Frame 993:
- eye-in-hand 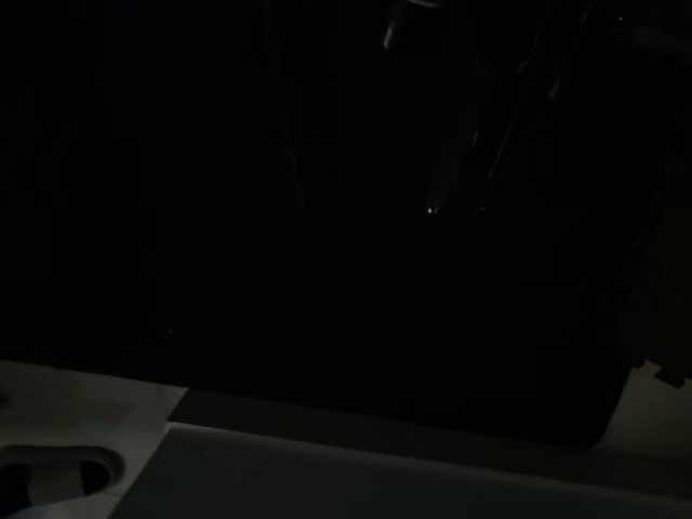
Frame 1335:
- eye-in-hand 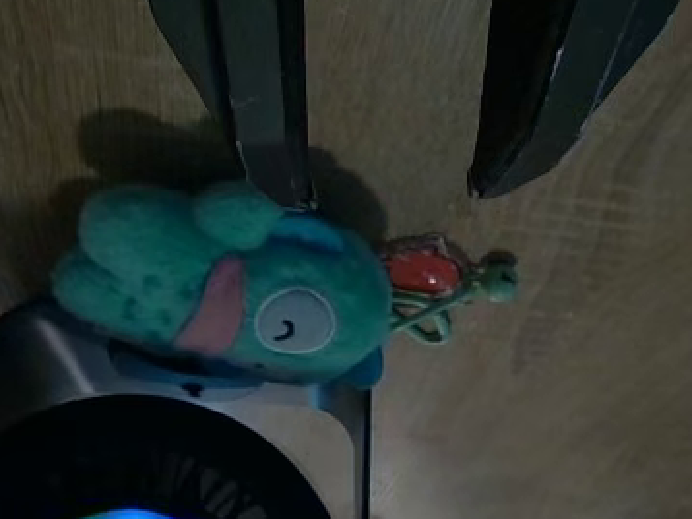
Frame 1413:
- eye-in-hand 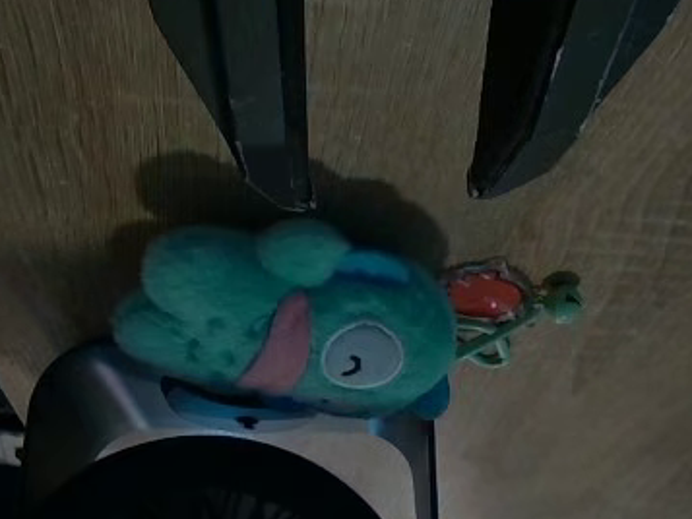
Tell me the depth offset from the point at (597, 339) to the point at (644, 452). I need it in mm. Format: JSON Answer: {"value_mm": 98}
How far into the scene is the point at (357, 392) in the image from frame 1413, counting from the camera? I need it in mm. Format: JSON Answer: {"value_mm": 227}
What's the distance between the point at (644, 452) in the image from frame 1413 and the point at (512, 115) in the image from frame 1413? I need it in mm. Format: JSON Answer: {"value_mm": 352}
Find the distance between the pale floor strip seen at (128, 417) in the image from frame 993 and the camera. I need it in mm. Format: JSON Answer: {"value_mm": 831}
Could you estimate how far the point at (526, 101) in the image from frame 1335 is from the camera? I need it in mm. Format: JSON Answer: {"value_mm": 84}
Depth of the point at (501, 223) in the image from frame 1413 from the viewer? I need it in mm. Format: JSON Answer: {"value_mm": 237}
